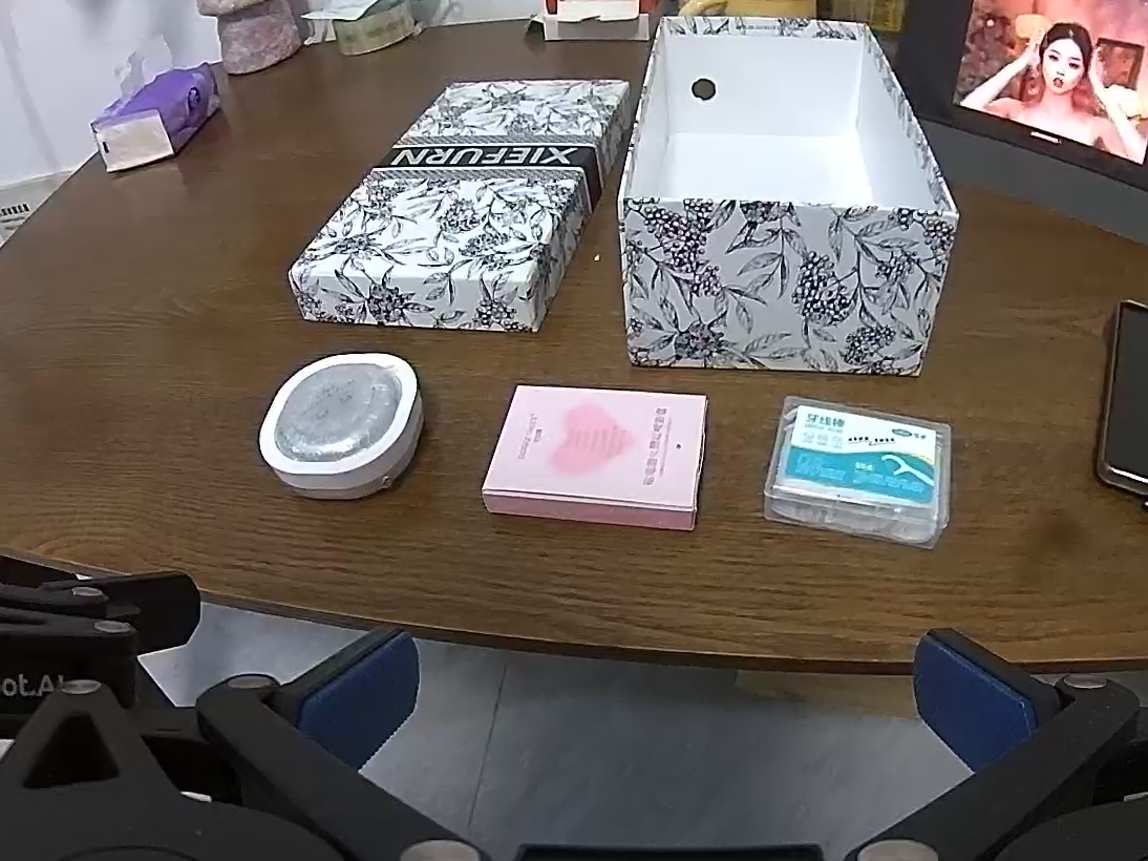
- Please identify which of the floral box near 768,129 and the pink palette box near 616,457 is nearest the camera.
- the pink palette box
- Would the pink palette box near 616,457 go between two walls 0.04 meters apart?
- nope
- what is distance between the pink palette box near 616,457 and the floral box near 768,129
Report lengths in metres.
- roughly 0.341 meters
